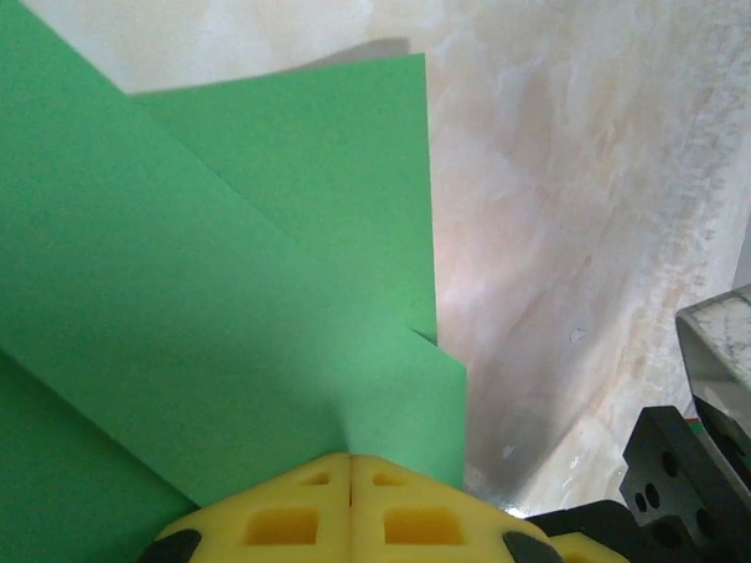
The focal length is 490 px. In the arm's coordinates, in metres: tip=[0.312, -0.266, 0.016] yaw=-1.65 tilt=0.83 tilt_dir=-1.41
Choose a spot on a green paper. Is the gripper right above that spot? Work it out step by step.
Green paper: at (124, 275)
Where the gripper would land: (344, 476)
Error right in the image ≈ -0.038 m
Error up in the image ≈ 0.046 m
Image right, in the arm's axes = (cos(yaw), sin(yaw)) = (cos(-1.65), sin(-1.65)) = (-0.079, -0.997)
Image up, in the arm's axes = (-sin(yaw), cos(yaw)) = (0.997, -0.079)
Move = error right * image right + error up * image up = -0.038 * (-0.079, -0.997) + 0.046 * (0.997, -0.079) = (0.049, 0.034) m
Goal = tip + move = (0.312, -0.266) + (0.049, 0.034) = (0.361, -0.232) m
Distance to move = sqrt(0.049^2 + 0.034^2) = 0.060 m
Lined up (within 0.02 m)? 0.060 >= 0.02, so no
